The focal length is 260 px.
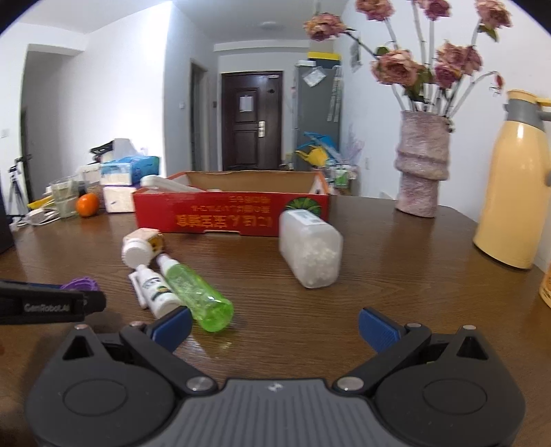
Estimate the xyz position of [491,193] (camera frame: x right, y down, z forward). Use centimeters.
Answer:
(38.2, -9.8, 32.8)

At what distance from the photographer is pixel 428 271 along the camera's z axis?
11.85 inches

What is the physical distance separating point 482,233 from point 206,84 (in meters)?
4.380

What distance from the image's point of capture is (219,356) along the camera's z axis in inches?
7.23

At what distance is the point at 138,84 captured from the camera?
215.2cm

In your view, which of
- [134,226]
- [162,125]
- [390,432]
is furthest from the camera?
[162,125]

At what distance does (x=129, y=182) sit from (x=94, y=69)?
3278 millimetres

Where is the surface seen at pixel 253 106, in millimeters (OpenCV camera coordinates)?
(-418, -2605, 4194)

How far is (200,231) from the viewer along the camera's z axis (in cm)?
40.1

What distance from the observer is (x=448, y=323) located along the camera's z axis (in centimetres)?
20.8

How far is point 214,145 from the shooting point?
425.7cm

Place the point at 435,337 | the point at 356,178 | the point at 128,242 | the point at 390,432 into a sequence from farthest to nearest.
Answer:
the point at 356,178
the point at 128,242
the point at 435,337
the point at 390,432

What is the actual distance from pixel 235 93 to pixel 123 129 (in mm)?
2479

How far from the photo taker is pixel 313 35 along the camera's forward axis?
1.130 ft

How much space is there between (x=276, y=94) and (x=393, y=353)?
4903mm

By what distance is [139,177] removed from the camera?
519 mm

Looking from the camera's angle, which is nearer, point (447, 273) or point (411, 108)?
point (447, 273)

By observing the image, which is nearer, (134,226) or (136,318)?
(136,318)

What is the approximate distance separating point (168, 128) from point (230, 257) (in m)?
2.881

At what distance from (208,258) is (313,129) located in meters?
2.902

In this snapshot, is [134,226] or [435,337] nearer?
[435,337]

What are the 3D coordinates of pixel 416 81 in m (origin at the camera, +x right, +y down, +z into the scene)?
(0.294, -0.351, 0.394)

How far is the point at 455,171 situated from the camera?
70.9cm
